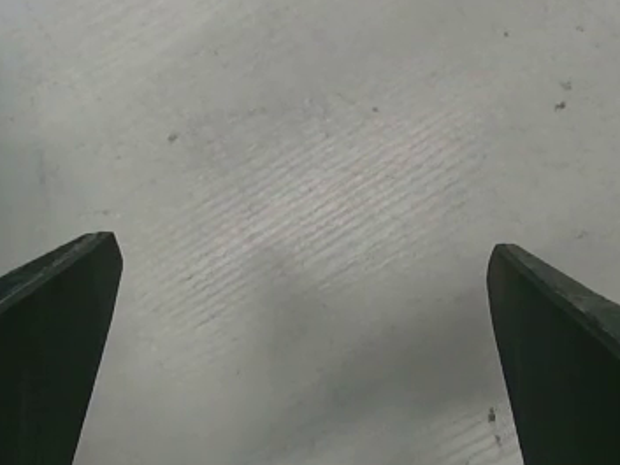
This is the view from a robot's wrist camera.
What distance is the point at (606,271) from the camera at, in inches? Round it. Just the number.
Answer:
8
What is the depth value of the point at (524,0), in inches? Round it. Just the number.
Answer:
8
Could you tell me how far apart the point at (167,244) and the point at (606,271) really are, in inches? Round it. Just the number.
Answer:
5
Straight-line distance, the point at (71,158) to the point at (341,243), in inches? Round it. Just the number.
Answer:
4
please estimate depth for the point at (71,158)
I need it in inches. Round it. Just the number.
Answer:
9
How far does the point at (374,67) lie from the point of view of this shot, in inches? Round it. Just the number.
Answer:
9
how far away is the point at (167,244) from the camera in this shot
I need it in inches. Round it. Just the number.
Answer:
9
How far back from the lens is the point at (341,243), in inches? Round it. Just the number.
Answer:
9
